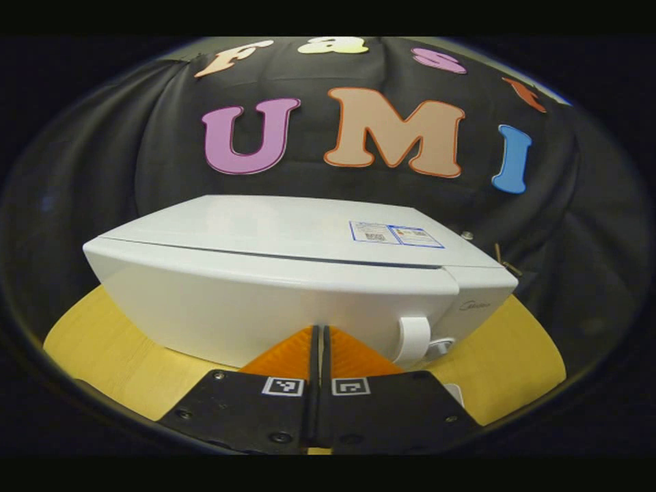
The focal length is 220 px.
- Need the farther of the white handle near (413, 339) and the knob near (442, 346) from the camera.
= knob
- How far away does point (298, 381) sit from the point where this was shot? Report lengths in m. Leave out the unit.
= 0.070
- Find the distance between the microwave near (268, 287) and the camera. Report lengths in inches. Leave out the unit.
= 4.7
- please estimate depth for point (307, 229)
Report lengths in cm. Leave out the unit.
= 19.7
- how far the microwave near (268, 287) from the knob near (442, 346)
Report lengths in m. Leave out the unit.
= 0.177
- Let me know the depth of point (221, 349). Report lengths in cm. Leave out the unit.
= 17.7
